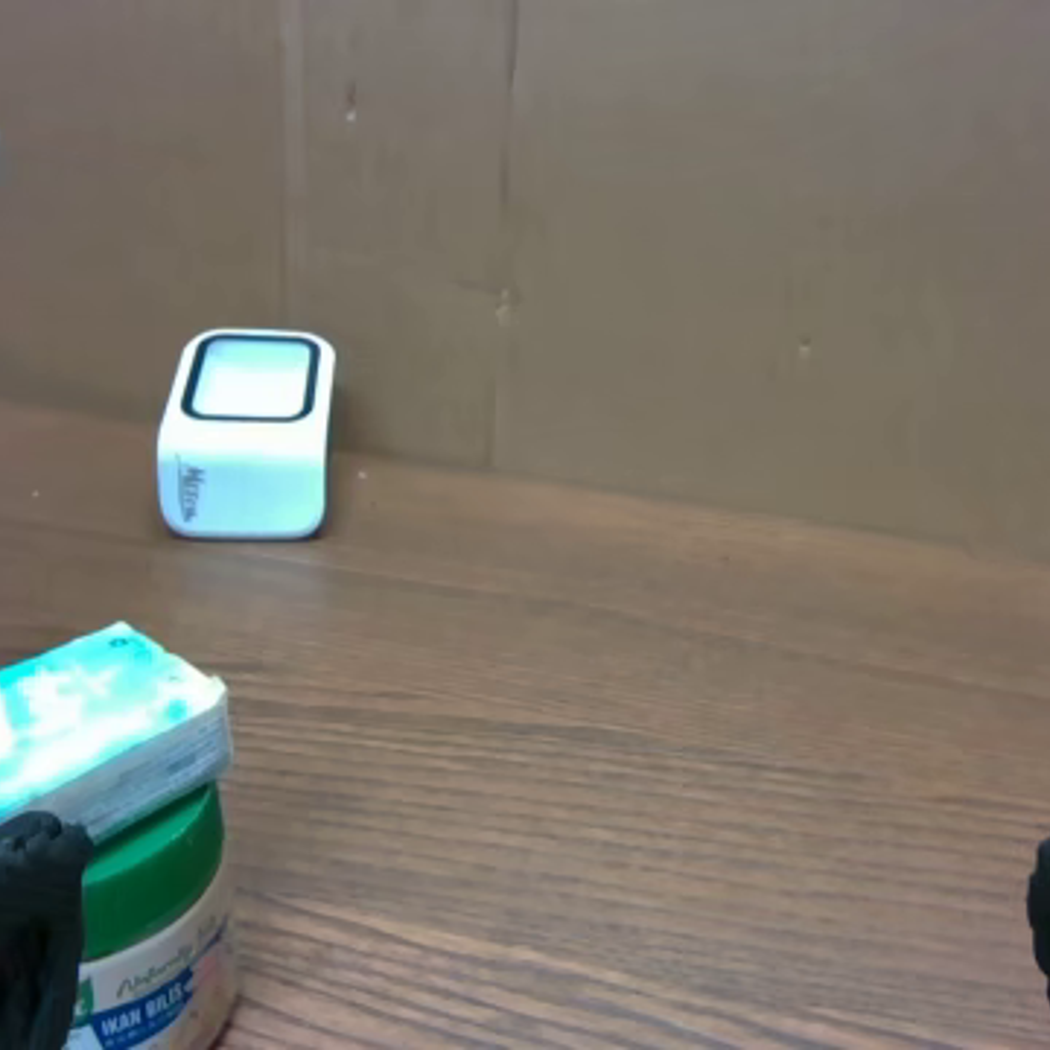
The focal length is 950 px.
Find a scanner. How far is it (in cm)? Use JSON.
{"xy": [249, 433], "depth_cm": 51.7}
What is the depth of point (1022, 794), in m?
0.395
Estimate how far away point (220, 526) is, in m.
0.526
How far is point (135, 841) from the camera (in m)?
0.222
